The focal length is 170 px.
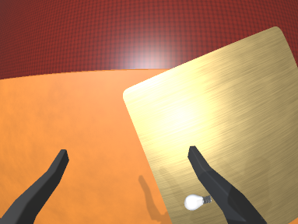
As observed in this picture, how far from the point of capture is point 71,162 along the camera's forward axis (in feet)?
0.973

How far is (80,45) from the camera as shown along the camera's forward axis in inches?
46.98

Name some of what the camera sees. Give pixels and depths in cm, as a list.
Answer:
- bulb (196, 201): 23.6 cm

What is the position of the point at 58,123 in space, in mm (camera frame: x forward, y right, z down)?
(295, -178, 24)

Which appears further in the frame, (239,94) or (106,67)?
(106,67)

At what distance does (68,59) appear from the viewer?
121.8 cm

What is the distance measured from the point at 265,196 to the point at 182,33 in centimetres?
108.8

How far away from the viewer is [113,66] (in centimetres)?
116.3

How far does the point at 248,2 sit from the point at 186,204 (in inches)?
56.69

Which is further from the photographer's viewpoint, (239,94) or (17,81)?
(17,81)

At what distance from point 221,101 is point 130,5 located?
1.211m

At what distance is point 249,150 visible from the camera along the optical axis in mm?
242

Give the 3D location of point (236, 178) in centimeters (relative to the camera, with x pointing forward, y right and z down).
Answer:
(24.7, 15.5, 11.4)

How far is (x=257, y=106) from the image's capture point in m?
0.235

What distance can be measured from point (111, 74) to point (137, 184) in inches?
7.83

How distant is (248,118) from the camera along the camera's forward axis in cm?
23.9

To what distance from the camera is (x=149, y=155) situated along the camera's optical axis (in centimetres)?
26.8
